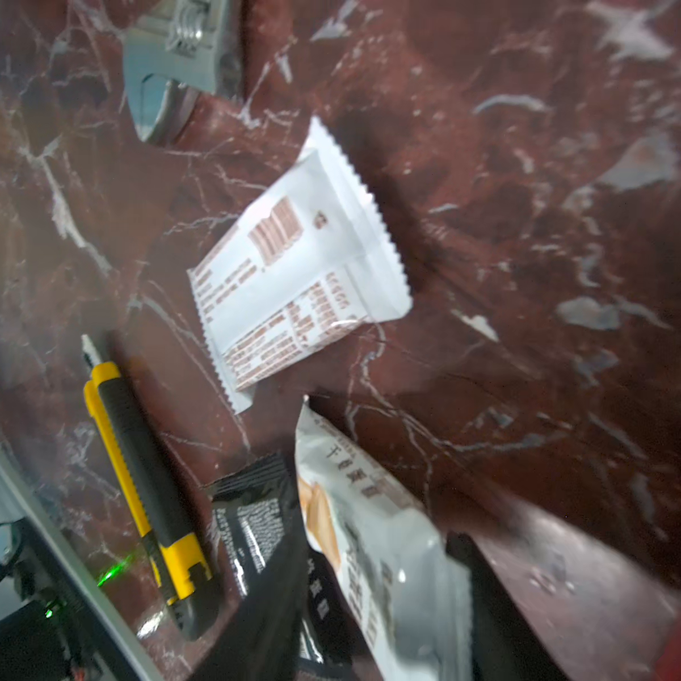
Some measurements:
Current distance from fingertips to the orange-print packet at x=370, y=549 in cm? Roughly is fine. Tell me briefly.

About 1 centimeter.

